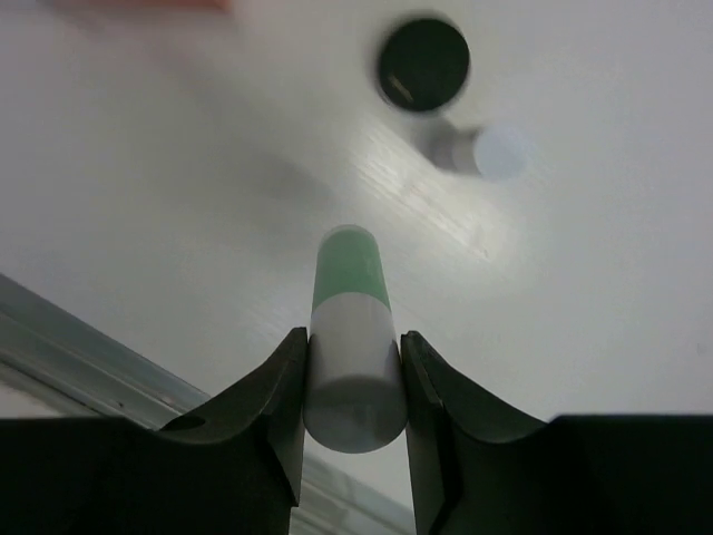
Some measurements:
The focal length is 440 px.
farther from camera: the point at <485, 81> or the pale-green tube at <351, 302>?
point at <485, 81>

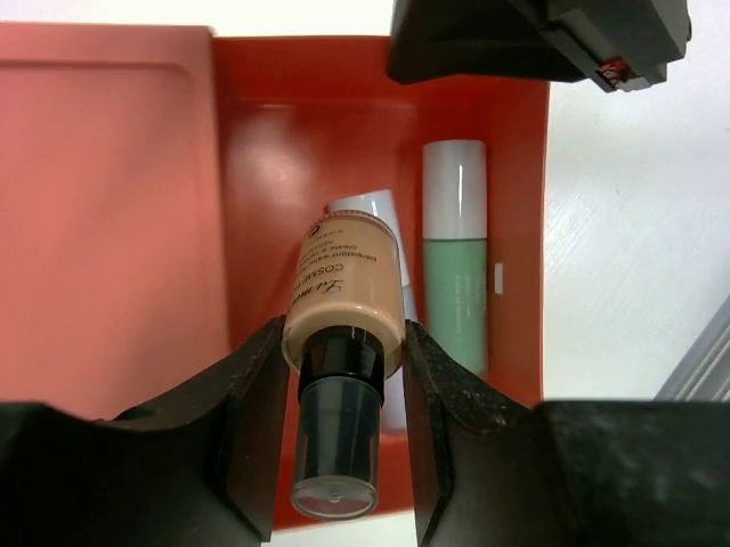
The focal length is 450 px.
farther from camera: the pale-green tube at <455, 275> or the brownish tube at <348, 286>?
pale-green tube

